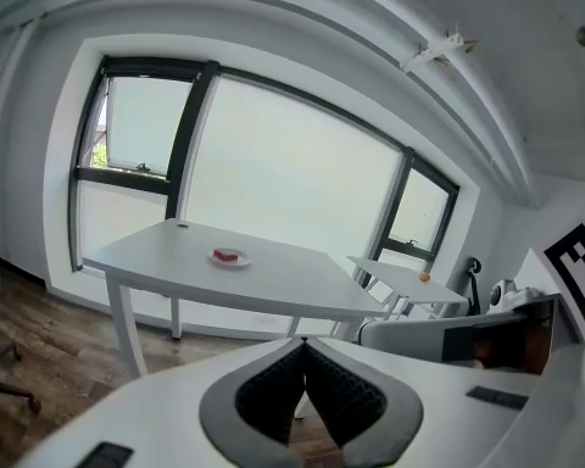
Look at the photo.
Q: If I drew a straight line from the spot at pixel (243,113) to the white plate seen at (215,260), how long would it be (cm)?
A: about 102.7 cm
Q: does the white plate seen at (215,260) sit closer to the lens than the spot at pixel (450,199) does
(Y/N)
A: Y
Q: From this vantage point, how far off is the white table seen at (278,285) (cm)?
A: about 50.2 cm
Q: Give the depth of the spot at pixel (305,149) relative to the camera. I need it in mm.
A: about 1212 mm
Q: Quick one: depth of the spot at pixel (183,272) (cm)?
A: about 42.5 cm
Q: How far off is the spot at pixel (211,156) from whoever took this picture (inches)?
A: about 44.0 in
